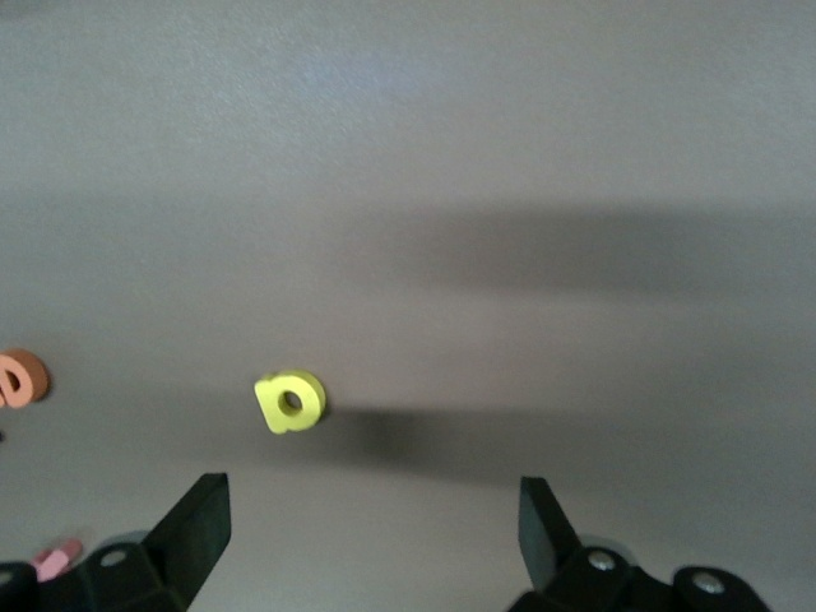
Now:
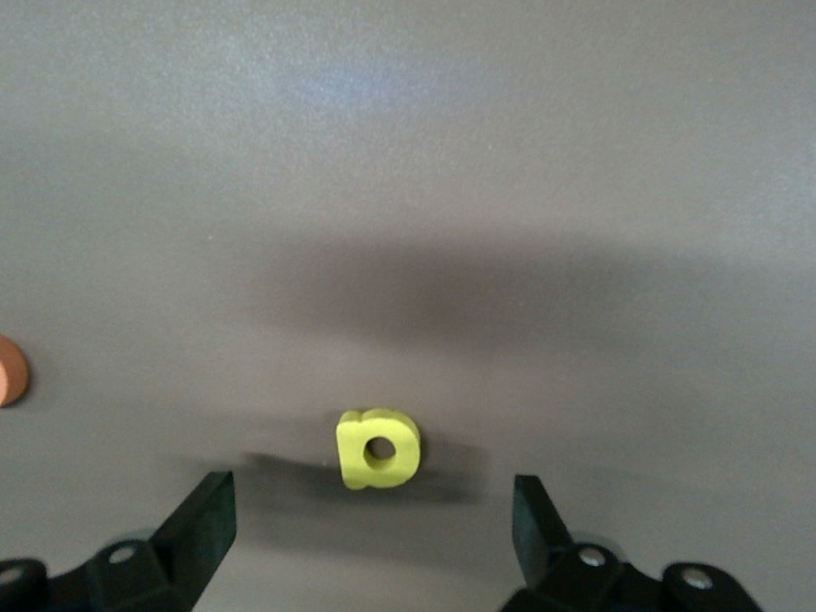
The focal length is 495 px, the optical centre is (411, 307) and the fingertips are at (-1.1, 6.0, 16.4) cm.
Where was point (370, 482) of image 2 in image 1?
[289, 427]
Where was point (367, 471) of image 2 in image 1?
[284, 418]
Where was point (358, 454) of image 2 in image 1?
[274, 405]
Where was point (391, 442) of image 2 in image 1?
[297, 395]
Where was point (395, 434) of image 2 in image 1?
[299, 388]
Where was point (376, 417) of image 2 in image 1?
[283, 376]
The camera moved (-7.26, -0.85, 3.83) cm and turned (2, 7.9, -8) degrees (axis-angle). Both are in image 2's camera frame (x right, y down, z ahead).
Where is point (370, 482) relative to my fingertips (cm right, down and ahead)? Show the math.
In image 1: (289, 427)
Lens distortion: small
With the camera's turn undone = (289, 427) rotated by (-2, -7.9, 8) degrees = (194, 427)
Shift in x = 194 − 370 = -176 px
Pixels from centre = 194 − 411 = -217 px
Depth = (focal length × move right − pixels from centre × move ahead) / shift = (495 × (-7.26) − (-217) × 3.83) / (-176) = (-3593.7 − (-831.11)) / (-176) = -2762.59 / (-176) = 15.7 cm
Right of the camera = (x − centre x) × depth / focal length = (370 − 411) × 15.7 / 495 = -1.3 cm
Down from the camera = (y − centre y) × depth / focal length = (482 − 307) × 15.7 / 495 = 5.6 cm
Offset = (right, down, depth) − fingertips = (-1.3, 5.6, 15.7) − (-1.1, 6.0, 16.4) = (-0.2, -0.4, -0.7) cm
Between the fingers? yes
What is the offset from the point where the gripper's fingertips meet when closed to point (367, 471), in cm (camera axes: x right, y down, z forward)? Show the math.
In image 1: (284, 418)
Lens distortion: small
With the camera's turn undone = (284, 418) rotated by (-2, -7.9, 8) degrees = (190, 417)
Shift in x = 190 − 367 = -177 px
Pixels from centre = 190 − 411 = -221 px
Depth = (focal length × move right − pixels from centre × move ahead) / shift = (495 × (-7.26) − (-221) × 3.83) / (-177) = (-3593.7 − (-846.43)) / (-177) = -2747.27 / (-177) = 15.5 cm
Right of the camera = (x − centre x) × depth / focal length = (367 − 411) × 15.5 / 495 = -1.4 cm
Down from the camera = (y − centre y) × depth / focal length = (471 − 307) × 15.5 / 495 = 5.1 cm
Offset = (right, down, depth) − fingertips = (-1.4, 5.1, 15.5) − (-1.1, 6.0, 16.4) = (-0.3, -0.9, -0.9) cm
Between the fingers? yes
